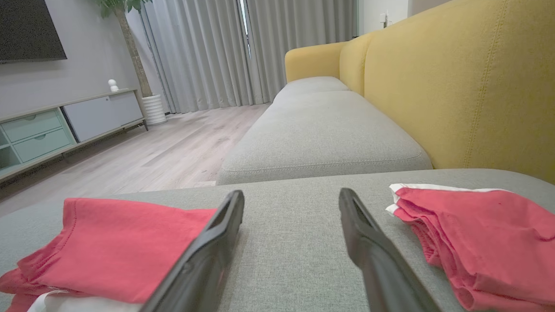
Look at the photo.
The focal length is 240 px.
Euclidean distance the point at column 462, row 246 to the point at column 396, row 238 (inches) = 3
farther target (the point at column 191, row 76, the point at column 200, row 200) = point at column 191, row 76
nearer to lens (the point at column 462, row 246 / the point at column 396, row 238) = point at column 462, row 246
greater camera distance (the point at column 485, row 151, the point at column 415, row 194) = point at column 485, row 151
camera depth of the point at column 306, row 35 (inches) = 133
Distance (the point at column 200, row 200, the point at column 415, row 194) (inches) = 12
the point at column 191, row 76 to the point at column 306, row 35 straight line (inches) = 71
